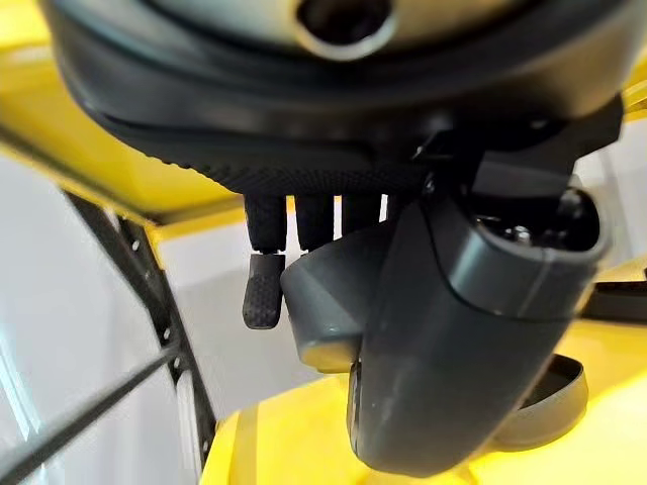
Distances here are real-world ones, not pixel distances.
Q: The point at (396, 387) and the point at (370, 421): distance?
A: 0.020m
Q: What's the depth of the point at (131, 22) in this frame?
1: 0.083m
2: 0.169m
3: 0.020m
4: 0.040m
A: 4: 0.040m
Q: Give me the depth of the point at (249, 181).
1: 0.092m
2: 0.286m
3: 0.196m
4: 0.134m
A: 1: 0.092m
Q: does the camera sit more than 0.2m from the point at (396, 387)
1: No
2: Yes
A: 1: No
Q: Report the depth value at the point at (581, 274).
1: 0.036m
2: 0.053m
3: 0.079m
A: 2: 0.053m
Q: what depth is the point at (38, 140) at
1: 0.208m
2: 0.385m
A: 1: 0.208m
